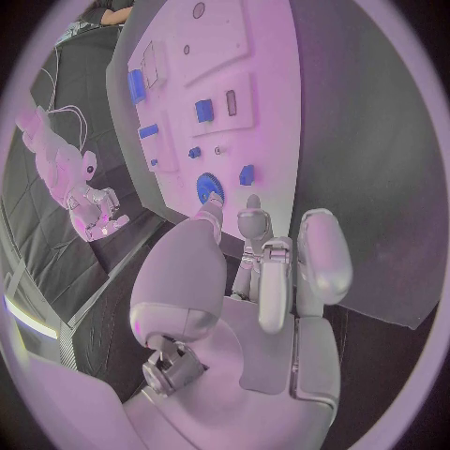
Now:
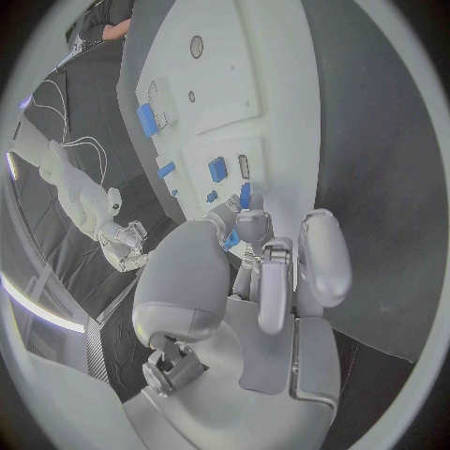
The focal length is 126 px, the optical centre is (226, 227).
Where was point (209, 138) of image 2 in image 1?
[198, 86]
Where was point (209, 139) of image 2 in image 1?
[198, 87]
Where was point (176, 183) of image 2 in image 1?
[157, 148]
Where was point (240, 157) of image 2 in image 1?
[228, 93]
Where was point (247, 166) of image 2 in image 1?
[235, 101]
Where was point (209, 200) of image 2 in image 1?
[191, 155]
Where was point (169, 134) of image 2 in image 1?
[156, 97]
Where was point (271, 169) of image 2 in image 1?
[257, 102]
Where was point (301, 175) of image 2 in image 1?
[286, 102]
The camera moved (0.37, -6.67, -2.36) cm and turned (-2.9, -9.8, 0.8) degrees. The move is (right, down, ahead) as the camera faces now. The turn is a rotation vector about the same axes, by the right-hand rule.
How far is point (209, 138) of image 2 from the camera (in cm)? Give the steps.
Same point in image 1: (198, 86)
Lens distortion: too large to triangulate
Depth by eye ≈ 15.3 cm
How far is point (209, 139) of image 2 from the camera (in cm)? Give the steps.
Same point in image 1: (198, 87)
Lens distortion: too large to triangulate
Depth by eye ≈ 15.4 cm
